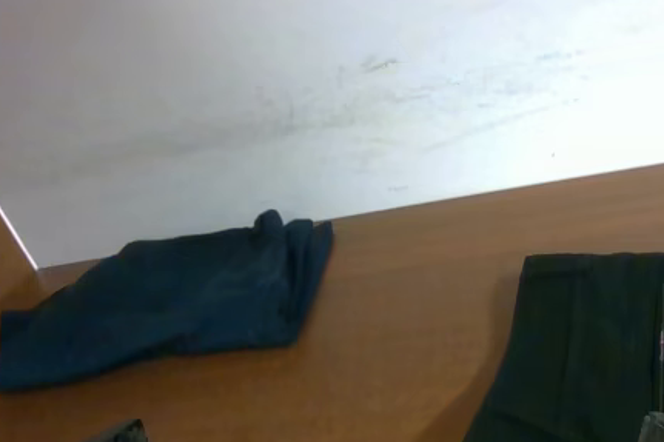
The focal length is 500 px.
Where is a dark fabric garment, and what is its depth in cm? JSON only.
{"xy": [208, 293], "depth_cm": 46.8}
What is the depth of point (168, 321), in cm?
45.3
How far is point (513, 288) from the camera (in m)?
0.44
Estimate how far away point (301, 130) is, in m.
0.60
